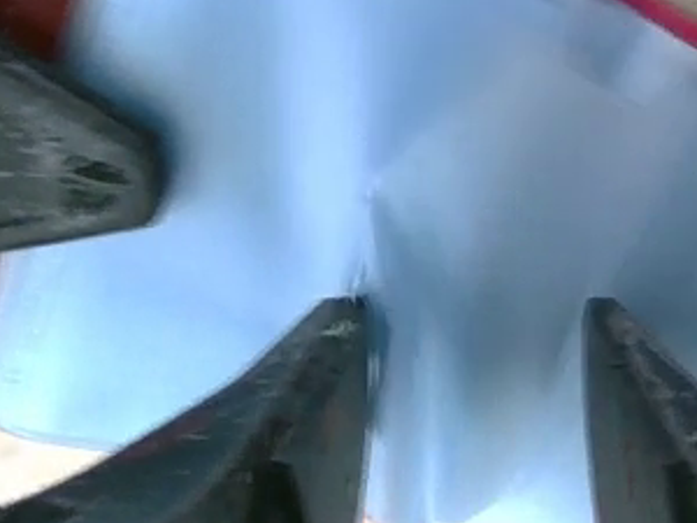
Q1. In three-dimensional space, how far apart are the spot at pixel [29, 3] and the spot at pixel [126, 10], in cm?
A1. 1.4cm

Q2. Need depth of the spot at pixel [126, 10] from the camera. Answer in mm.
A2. 136mm

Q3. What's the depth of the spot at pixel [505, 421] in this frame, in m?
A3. 0.143m

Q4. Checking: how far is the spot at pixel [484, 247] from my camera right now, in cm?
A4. 13.5cm

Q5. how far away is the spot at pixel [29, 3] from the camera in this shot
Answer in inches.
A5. 5.5in

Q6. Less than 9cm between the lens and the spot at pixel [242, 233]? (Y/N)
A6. N

